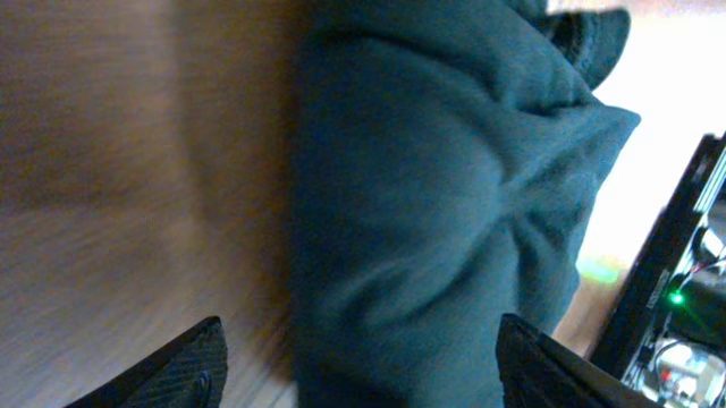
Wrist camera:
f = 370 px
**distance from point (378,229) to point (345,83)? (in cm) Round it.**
4 centimeters.

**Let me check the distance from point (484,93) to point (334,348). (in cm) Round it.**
9 centimeters.

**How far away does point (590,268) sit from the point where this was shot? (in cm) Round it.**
30 centimeters.

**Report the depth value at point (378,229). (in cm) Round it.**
11 centimeters.

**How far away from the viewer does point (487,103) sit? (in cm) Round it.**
12 centimeters.

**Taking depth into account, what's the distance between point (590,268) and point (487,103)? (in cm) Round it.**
25 centimeters.

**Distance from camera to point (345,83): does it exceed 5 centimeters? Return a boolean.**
True

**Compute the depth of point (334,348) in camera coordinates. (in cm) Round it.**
12 centimeters.

